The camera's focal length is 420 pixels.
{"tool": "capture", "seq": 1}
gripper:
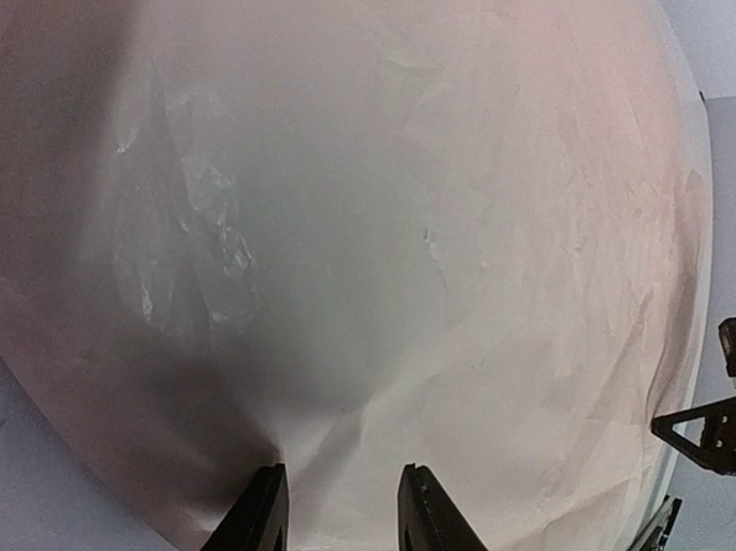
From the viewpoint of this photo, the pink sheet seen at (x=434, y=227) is 12.3 centimetres away.
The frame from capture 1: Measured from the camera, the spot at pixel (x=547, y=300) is 16.8 centimetres away.
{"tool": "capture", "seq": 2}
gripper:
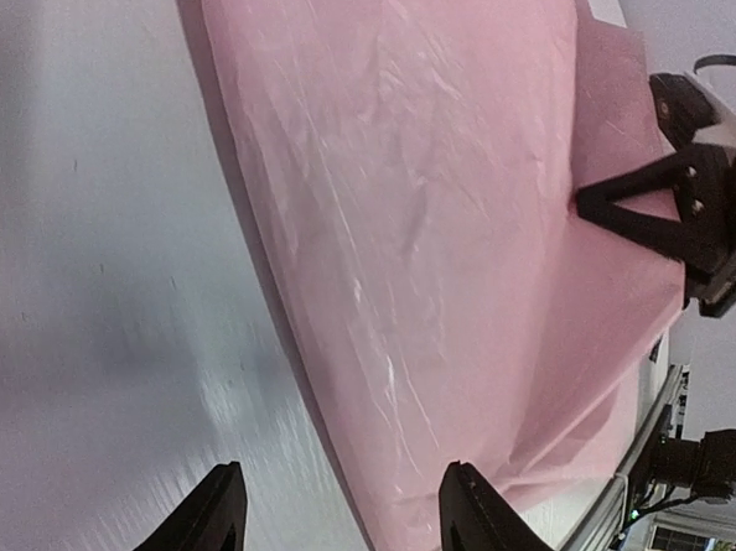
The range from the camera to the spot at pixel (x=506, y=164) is 19.4 centimetres.
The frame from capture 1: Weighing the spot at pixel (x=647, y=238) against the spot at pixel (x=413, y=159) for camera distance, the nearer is the spot at pixel (x=413, y=159).
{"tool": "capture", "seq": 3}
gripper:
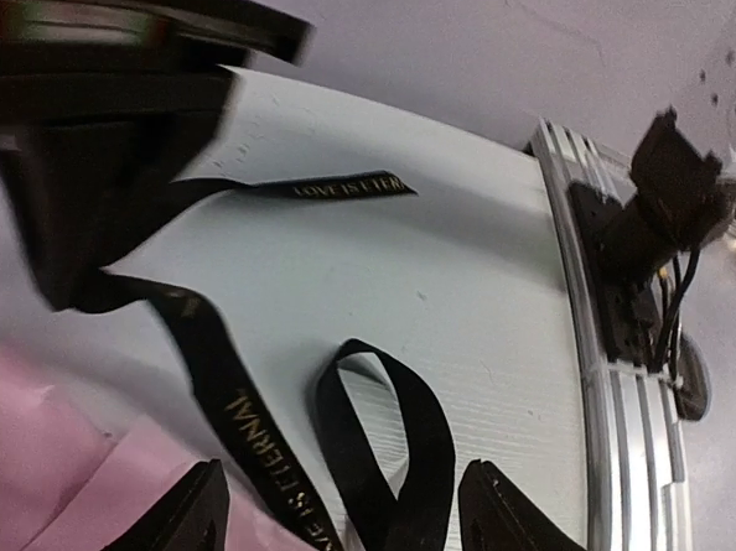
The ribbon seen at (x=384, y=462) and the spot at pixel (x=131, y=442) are 12.7 centimetres apart.
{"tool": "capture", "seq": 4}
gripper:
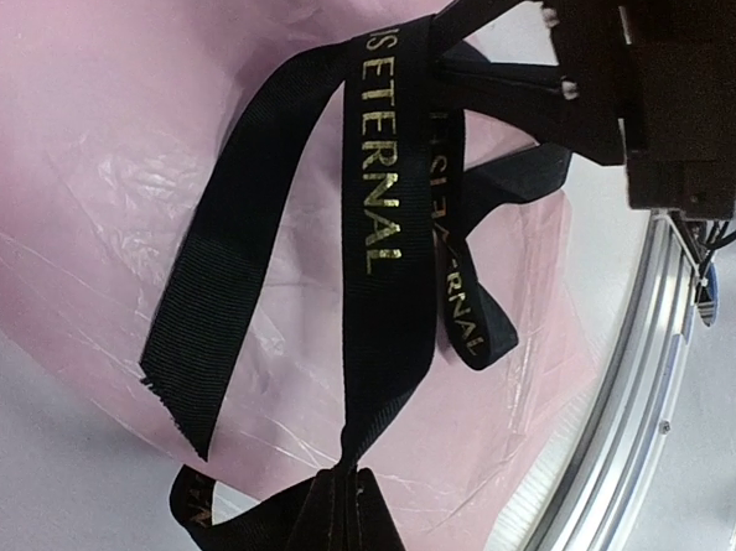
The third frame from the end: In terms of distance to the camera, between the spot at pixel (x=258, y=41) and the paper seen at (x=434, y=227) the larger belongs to the paper seen at (x=434, y=227).
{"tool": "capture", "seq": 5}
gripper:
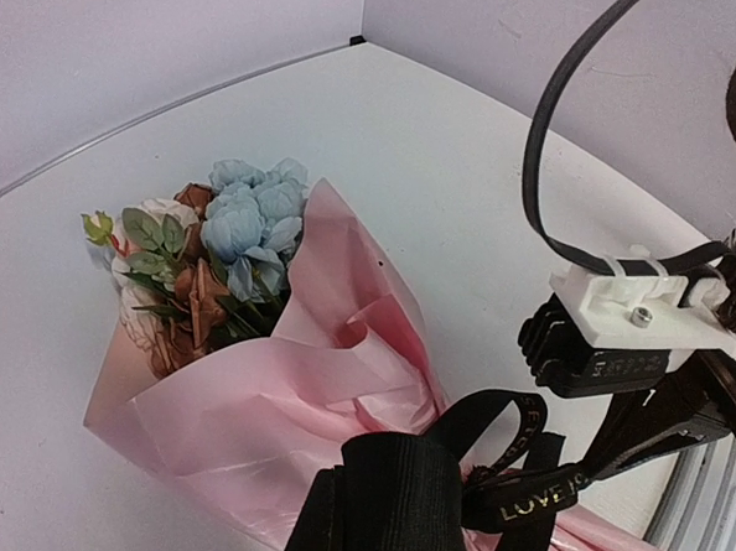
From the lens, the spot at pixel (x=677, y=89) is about 42.3 centimetres away.
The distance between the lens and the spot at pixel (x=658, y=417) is 15.1 centimetres.
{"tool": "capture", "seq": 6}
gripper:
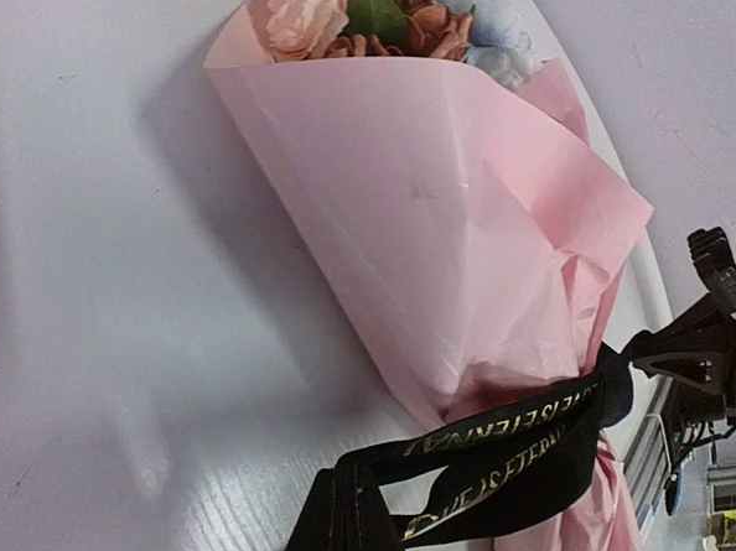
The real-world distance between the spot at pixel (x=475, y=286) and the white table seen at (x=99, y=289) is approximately 11.9 centimetres.
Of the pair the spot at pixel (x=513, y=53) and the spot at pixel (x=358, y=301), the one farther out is the spot at pixel (x=513, y=53).
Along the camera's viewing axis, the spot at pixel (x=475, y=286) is 10.6 centimetres out.
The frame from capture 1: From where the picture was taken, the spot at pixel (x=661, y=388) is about 34.6 centimetres away.
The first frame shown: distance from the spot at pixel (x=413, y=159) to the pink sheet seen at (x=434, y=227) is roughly 2.1 centimetres
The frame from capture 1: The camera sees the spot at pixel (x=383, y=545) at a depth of 12.3 centimetres.
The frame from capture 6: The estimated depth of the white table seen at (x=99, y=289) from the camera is 12.3 centimetres.
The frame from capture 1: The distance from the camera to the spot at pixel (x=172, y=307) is 8.1 centimetres.
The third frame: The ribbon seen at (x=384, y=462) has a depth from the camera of 21.0 centimetres.
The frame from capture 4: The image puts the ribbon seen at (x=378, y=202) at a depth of 11.9 centimetres.
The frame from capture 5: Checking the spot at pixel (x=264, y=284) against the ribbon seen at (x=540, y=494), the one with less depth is the ribbon seen at (x=540, y=494).
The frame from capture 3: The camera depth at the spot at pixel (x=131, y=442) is 15.2 centimetres.
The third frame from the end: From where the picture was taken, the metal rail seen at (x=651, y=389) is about 26.2 centimetres away.
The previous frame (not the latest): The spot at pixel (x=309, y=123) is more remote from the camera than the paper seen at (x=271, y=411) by 29.6 centimetres.
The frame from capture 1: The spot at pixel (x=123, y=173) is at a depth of 7.3 centimetres.
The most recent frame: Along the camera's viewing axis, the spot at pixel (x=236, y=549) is 12.4 centimetres out.
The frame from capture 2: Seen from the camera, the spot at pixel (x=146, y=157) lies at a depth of 10.2 centimetres.
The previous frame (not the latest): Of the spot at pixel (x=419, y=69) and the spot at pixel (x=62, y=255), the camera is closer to the spot at pixel (x=62, y=255).
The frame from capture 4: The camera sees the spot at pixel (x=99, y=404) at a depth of 12.0 centimetres.
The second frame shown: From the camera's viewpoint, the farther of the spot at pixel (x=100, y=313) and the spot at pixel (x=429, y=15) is the spot at pixel (x=429, y=15).
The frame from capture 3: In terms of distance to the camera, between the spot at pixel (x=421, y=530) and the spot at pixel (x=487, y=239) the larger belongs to the spot at pixel (x=487, y=239).
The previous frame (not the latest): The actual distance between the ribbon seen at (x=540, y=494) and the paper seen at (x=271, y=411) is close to 15.1 centimetres.
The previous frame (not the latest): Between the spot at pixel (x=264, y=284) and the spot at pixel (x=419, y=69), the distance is 55.3 centimetres.
